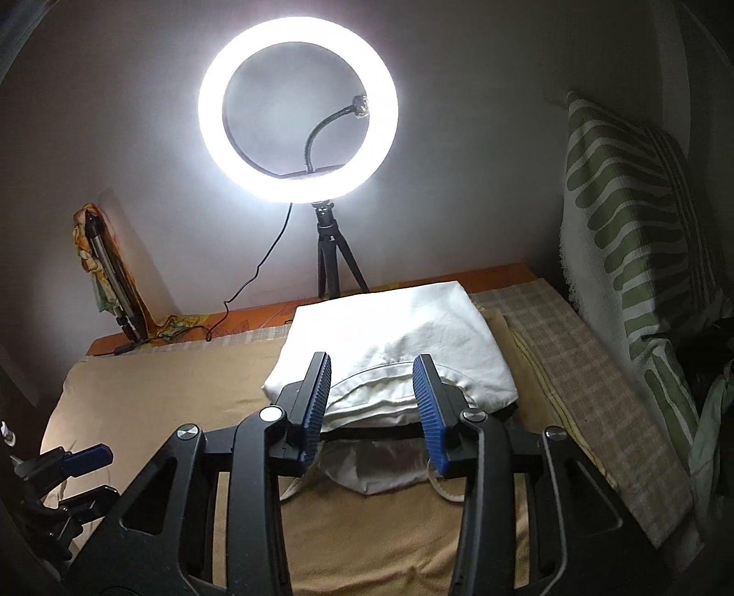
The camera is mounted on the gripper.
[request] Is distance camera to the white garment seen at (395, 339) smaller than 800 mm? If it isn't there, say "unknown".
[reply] yes
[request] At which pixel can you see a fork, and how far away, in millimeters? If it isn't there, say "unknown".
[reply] unknown
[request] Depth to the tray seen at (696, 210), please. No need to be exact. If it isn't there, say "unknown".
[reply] unknown
